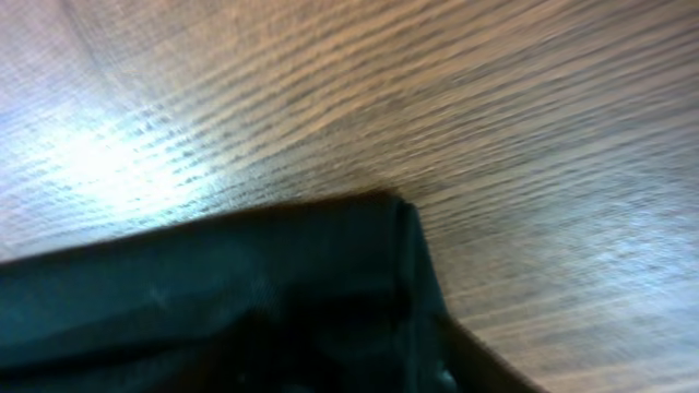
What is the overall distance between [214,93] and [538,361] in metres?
0.138

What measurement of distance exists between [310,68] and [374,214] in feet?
0.155

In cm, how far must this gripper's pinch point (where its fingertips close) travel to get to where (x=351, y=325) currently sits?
2.7

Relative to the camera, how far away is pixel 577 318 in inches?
4.44

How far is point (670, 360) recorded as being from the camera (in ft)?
0.369

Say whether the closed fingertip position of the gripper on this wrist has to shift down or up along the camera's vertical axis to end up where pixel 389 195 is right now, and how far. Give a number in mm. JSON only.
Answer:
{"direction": "up", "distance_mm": 35}

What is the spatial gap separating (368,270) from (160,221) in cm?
7.4

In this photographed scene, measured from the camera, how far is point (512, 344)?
11.8 centimetres

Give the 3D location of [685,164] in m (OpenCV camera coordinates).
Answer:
(0.093, -0.009, 0.097)

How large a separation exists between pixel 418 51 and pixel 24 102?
5.11 inches

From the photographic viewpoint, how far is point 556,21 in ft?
0.300

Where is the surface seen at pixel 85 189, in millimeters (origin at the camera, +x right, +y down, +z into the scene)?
(-92, -2, 124)

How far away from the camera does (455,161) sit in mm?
104

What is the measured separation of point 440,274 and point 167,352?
0.350 ft

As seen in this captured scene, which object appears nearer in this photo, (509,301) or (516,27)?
(516,27)

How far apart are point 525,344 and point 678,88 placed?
86mm

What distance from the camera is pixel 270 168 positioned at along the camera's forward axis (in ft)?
0.370

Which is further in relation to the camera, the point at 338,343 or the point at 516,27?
the point at 338,343

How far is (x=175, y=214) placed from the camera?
122 mm

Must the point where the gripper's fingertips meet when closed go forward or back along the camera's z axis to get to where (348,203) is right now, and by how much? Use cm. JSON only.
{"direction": "forward", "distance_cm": 1.8}

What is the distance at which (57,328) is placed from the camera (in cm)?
13.8

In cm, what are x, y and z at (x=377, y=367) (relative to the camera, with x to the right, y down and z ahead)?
(1.1, 6.0, 12.3)

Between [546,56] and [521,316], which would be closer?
[546,56]

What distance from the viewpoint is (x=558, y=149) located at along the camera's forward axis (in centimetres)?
10.0

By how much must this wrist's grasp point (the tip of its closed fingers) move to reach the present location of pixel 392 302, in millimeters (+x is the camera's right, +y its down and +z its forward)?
(15, 0, 20)
